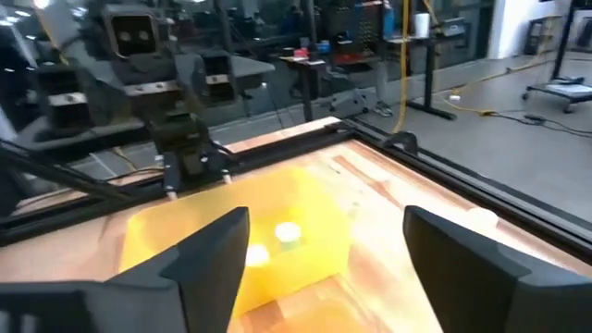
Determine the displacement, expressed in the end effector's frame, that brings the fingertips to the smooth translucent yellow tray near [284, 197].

Left by 0.042 m / down by 0.164 m / forward by 0.347 m.

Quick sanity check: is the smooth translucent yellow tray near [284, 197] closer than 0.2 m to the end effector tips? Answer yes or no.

No.

